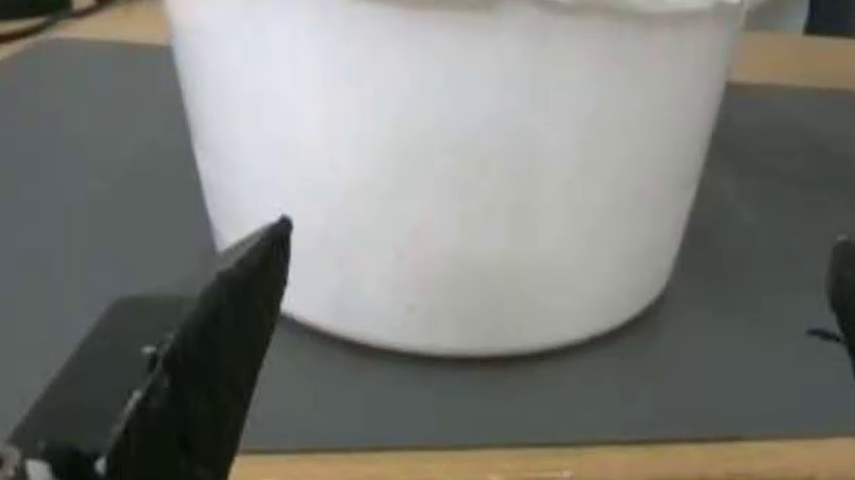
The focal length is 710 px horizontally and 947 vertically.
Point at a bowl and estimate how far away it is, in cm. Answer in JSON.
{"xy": [446, 129], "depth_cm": 19.0}
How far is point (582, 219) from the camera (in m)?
0.213
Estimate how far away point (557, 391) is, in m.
0.223
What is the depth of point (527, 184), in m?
0.201
